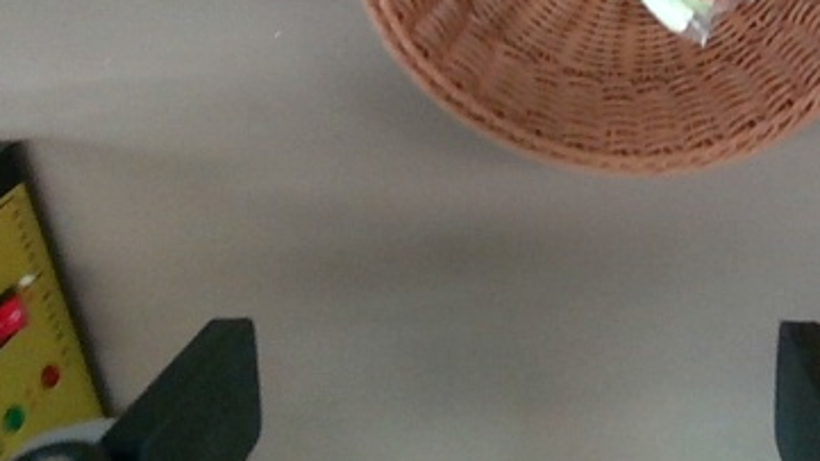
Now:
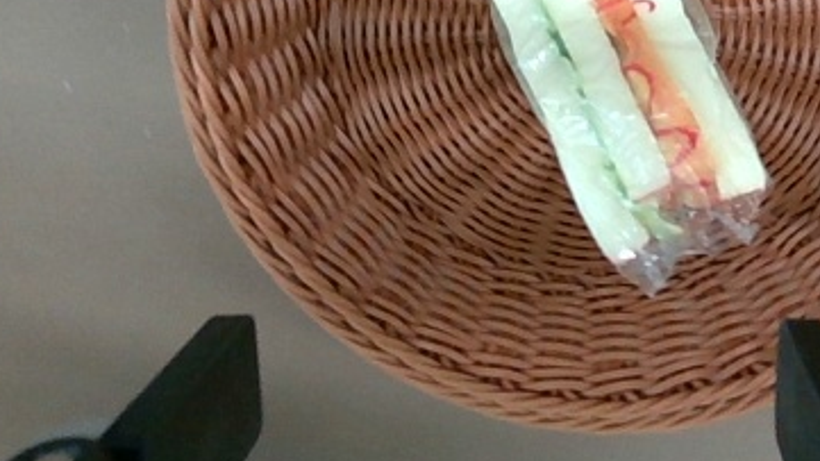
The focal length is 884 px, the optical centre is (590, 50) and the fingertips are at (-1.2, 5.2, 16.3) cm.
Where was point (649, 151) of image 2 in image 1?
out of view
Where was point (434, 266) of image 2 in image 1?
[560, 91]
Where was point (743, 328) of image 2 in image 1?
[780, 77]
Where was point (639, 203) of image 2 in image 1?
out of view
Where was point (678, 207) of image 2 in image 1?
out of view
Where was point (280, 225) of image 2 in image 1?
[454, 83]
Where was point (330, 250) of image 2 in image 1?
[490, 93]
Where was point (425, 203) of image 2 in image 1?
[542, 50]
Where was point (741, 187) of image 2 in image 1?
out of view
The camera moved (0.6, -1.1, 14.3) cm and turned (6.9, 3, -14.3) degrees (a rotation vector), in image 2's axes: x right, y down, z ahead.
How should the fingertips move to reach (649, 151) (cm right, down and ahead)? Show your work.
Same point in image 1: out of view, so can't triangulate
Depth ~ 22.4 cm
Right of the camera = (x - centre x) * depth / focal length = (649 - 590) * 22.4 / 884 = 1.5 cm
Down from the camera = (y - centre y) * depth / focal length = (151 - 50) * 22.4 / 884 = 2.6 cm
Offset = (right, down, depth) - fingertips = (1.5, 2.6, 22.4) - (-1.2, 5.2, 16.3) = (2.7, -2.6, 6.1) cm
Between the fingers? no
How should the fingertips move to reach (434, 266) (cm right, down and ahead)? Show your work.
Same point in image 1: (560, 91)
Lens distortion: small
Without the rotation = (560, 91) rotated by (-6.9, -3, 14.3) degrees = (491, 183)
Parallax in y = 183 - 266 = -83 px
Pixels from centre = 183 - 50 = 133 px
Depth = (focal length * move down - pixels from centre * move ahead) / parallax = (884 * (-1.1) - 133 * 14.3) / (-83) = (-972.4 - 1901.9) / (-83) = -2874.3 / (-83) = 34.6 cm
Right of the camera = (x - centre x) * depth / focal length = (434 - 590) * 34.6 / 884 = -6.1 cm
Down from the camera = (y - centre y) * depth / focal length = (266 - 50) * 34.6 / 884 = 8.5 cm
Offset = (right, down, depth) - fingertips = (-6.1, 8.5, 34.6) - (-1.2, 5.2, 16.3) = (-4.9, 3.3, 18.3) cm
Between the fingers? no
